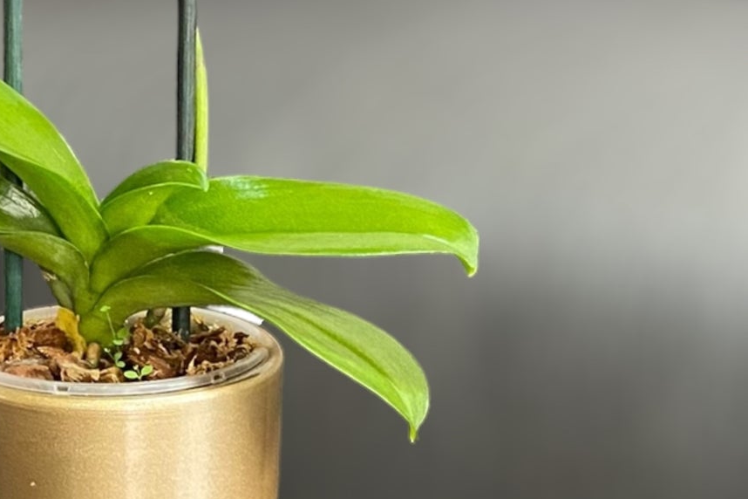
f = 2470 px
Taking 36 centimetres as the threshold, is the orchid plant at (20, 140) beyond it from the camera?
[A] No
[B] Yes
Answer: B
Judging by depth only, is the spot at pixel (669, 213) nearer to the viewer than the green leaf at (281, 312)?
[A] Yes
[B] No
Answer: B
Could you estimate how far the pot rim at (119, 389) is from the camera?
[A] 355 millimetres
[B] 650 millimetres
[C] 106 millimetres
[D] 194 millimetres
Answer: B
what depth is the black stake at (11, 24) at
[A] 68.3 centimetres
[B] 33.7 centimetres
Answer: A
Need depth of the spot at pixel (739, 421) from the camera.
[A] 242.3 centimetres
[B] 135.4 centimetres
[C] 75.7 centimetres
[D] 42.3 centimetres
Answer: C
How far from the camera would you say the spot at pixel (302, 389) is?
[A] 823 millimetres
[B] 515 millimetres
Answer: A
